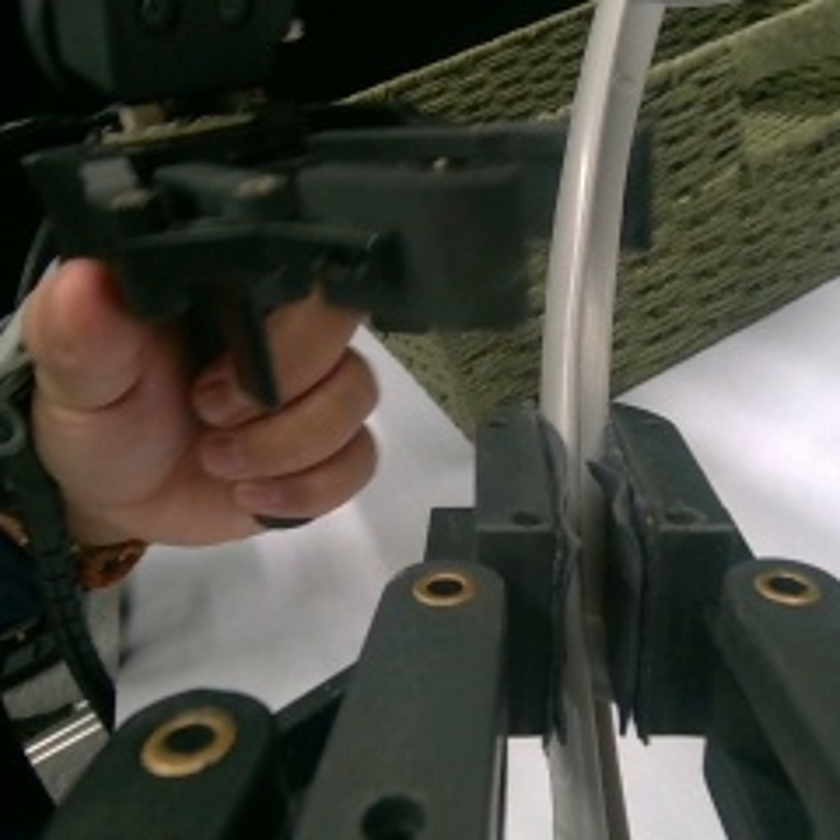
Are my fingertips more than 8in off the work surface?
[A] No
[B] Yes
A
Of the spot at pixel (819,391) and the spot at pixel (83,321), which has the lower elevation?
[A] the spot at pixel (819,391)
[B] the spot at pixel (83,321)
A
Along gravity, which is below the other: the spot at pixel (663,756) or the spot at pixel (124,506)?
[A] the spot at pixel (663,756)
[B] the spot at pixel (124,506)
A
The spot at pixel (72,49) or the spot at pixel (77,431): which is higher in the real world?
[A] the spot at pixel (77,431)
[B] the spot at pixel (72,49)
B
